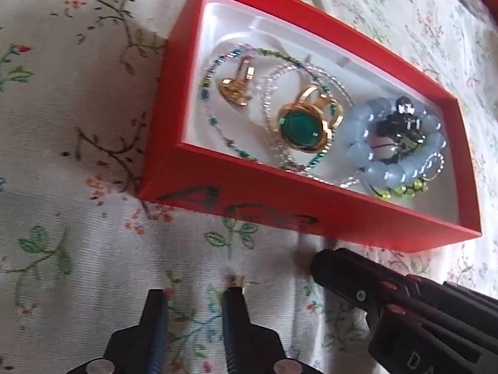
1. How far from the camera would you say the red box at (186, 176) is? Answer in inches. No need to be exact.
5 in
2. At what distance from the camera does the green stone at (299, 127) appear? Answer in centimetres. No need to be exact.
13 cm
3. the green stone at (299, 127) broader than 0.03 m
No
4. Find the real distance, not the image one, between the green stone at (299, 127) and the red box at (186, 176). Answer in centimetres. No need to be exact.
5 cm
